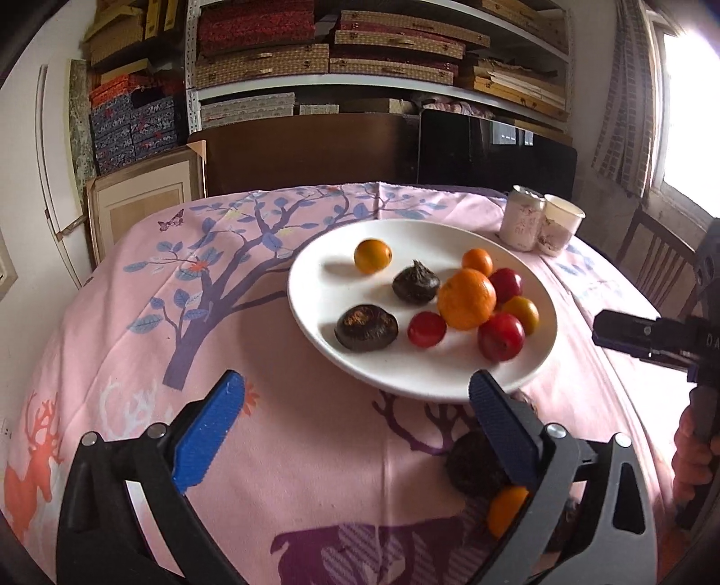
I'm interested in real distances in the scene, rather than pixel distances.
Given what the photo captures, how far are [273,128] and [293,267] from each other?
0.954 meters

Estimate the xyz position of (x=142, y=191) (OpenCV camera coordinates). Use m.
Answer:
(-0.888, -0.439, 0.836)

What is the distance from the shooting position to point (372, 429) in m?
0.168

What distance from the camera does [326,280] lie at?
27.1cm

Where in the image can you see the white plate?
[315, 311]

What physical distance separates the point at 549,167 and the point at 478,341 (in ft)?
4.596

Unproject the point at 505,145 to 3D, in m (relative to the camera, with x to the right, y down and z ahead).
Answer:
(0.670, -0.679, 0.975)

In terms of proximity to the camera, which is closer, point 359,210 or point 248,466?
point 248,466

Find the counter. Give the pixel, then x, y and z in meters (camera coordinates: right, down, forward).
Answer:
(315, 450), at (-0.026, 0.097, 0.155)

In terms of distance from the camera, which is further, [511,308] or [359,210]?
[359,210]

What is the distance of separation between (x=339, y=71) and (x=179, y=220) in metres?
0.874

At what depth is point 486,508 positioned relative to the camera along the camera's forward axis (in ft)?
0.392

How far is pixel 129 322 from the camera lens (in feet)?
0.718

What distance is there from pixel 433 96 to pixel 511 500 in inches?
53.80

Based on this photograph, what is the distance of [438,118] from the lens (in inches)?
35.27

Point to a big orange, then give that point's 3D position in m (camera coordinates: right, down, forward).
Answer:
(467, 298), at (0.078, 0.001, 0.185)

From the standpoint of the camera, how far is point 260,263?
312 mm

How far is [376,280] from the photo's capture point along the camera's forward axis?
0.936ft

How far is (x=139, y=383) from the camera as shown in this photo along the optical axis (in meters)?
0.172

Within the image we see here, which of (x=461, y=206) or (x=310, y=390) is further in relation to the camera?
(x=461, y=206)
